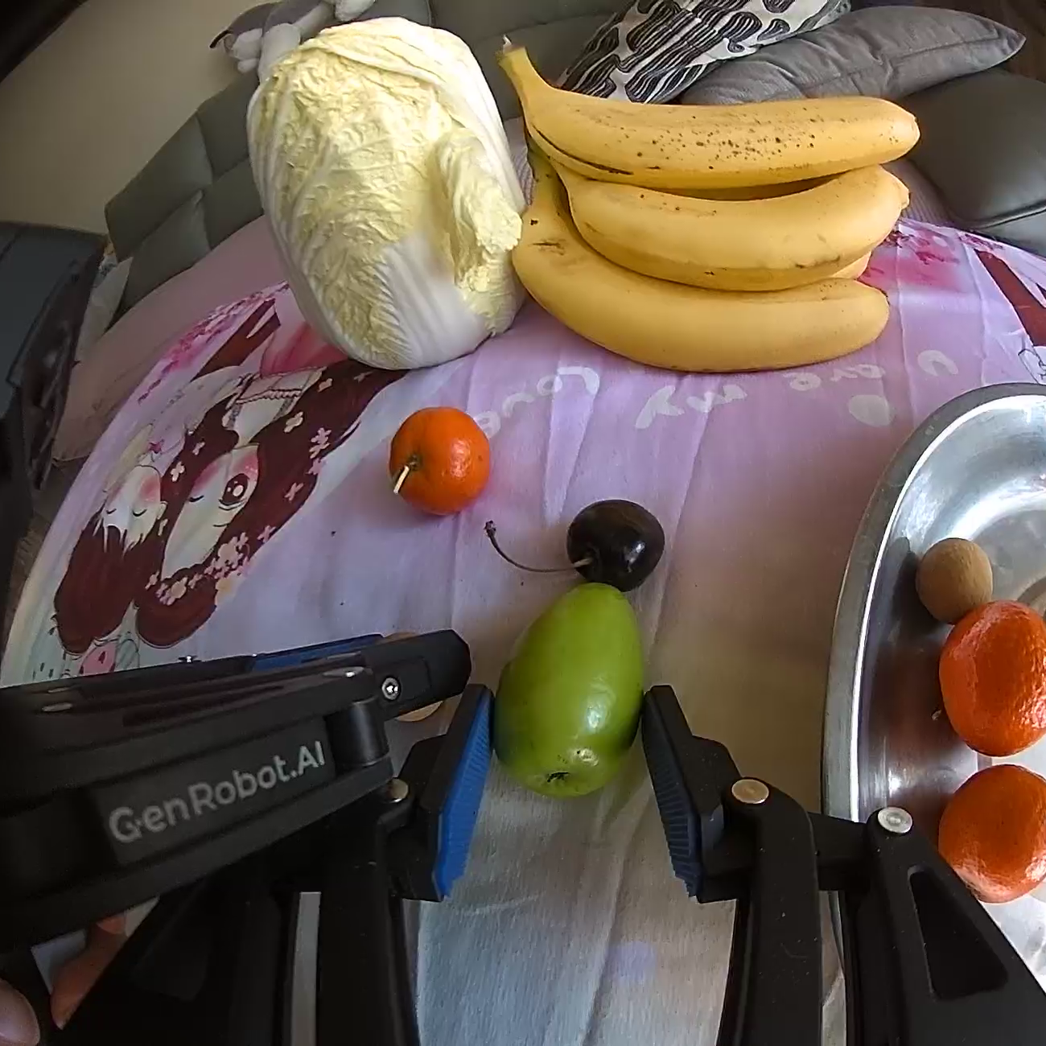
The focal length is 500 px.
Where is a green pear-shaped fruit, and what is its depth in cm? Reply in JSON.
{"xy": [569, 698], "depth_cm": 10.7}
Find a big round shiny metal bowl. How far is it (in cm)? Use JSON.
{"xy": [962, 474], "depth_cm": 11.7}
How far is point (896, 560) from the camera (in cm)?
10.9
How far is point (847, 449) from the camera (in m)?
0.149
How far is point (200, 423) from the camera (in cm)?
26.4
